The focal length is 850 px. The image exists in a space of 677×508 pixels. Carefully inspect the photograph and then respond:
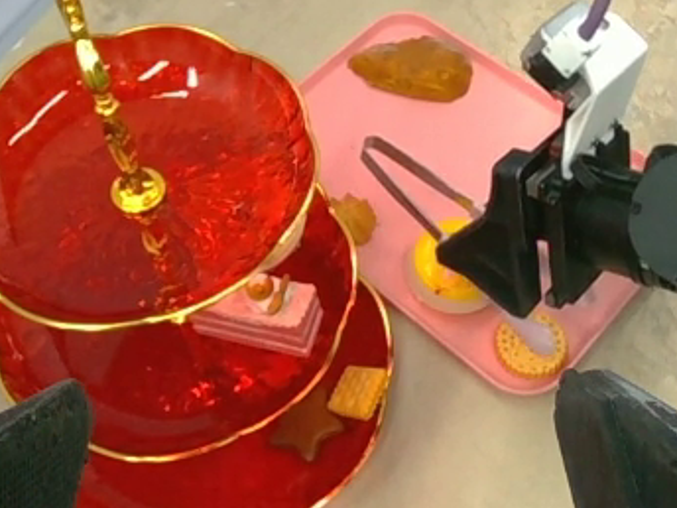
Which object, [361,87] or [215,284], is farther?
[361,87]

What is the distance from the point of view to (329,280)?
452 mm

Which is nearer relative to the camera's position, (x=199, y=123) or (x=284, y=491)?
(x=199, y=123)

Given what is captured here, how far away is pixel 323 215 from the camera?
467mm

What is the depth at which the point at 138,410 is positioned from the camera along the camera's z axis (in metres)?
0.42

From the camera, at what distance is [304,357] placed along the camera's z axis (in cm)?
43.7

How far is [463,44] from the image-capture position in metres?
0.70

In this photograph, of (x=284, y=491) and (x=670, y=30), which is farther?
(x=670, y=30)

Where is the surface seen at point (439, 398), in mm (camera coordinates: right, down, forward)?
(68, 95, 556)

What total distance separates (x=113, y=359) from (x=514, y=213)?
22.0cm

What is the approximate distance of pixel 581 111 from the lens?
0.40 metres

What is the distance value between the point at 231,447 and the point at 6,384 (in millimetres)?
163

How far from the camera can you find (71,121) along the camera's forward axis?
0.39m

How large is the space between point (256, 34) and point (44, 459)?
638mm

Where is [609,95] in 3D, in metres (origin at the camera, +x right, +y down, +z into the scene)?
(0.132, -0.077, 0.406)

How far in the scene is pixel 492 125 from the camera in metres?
0.66

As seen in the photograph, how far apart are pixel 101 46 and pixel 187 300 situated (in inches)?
5.53

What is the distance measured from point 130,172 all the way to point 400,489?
10.96 inches

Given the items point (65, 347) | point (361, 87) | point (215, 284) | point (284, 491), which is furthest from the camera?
point (361, 87)

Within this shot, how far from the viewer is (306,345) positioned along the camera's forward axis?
0.43 metres

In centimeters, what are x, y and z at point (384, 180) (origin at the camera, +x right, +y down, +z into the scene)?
(3.6, -5.6, 64.0)

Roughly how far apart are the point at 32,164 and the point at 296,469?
0.25 meters

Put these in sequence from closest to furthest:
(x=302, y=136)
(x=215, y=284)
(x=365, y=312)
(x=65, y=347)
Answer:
(x=215, y=284) < (x=302, y=136) < (x=65, y=347) < (x=365, y=312)
